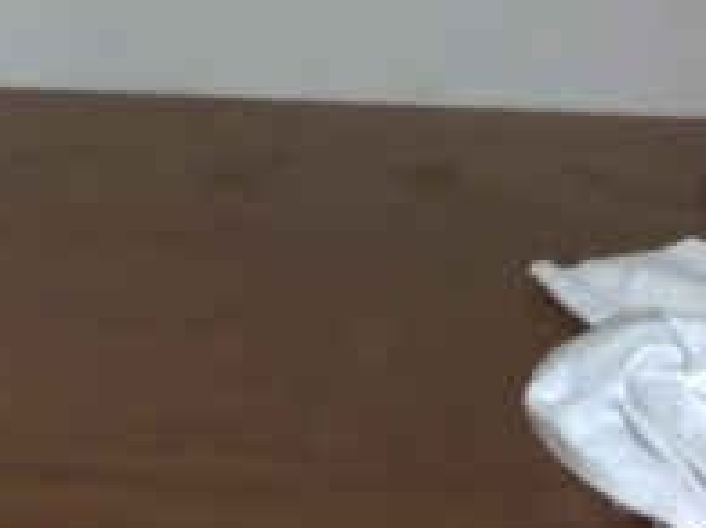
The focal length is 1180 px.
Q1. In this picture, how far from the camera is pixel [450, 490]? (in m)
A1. 0.382 meters

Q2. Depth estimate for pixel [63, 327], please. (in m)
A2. 0.426 meters

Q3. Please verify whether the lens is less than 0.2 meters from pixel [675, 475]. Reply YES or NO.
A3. NO

